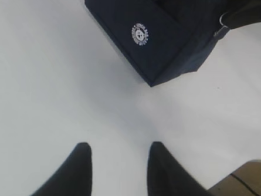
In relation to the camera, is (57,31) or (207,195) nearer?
(207,195)

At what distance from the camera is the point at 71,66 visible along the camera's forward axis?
0.501m

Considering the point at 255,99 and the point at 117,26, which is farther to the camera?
the point at 255,99

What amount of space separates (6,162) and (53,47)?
0.687 ft

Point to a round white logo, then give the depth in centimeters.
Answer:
[141,33], 44.1 centimeters

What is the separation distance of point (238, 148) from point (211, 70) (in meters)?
0.152

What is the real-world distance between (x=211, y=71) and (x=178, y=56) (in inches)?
7.23

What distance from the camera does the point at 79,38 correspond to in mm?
526

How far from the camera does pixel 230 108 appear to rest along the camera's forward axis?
0.541 metres

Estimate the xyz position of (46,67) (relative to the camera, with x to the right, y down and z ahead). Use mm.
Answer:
(-144, -52, 488)

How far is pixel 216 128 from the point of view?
518mm

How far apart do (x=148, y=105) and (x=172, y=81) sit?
0.231 feet

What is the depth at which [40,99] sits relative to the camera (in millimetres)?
464

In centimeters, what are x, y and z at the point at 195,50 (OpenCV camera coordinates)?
(8.7, -6.3, 38.9)

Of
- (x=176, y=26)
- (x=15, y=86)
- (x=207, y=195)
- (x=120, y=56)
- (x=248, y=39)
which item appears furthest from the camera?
(x=248, y=39)

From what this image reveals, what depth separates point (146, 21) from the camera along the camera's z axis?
0.419m

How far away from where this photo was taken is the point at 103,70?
512 millimetres

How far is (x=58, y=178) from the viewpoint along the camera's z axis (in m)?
0.089
